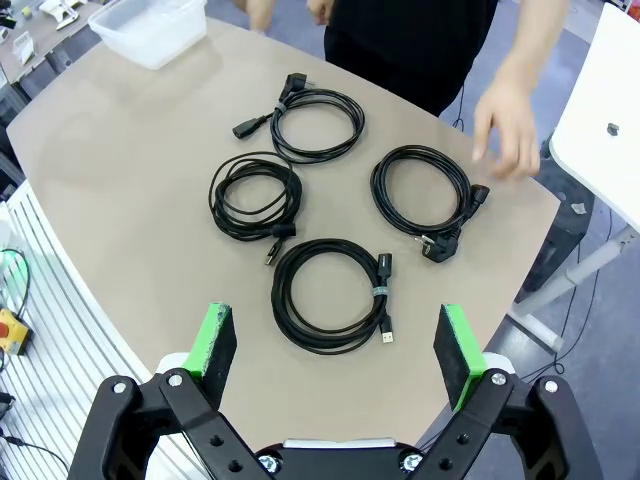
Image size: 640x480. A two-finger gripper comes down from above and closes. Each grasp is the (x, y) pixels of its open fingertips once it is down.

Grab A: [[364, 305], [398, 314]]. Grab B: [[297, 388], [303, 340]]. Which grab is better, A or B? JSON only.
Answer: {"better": "A", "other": "finger_hits_object"}

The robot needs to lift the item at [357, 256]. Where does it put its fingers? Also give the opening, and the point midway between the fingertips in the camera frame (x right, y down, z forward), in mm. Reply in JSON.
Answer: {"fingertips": [[265, 297], [300, 296]], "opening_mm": 46, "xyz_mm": [-50, 64, 465]}

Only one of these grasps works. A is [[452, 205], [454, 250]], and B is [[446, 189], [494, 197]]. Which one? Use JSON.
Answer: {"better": "B", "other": "too_narrow"}

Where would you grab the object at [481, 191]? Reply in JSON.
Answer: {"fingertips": [[436, 209], [470, 245]]}

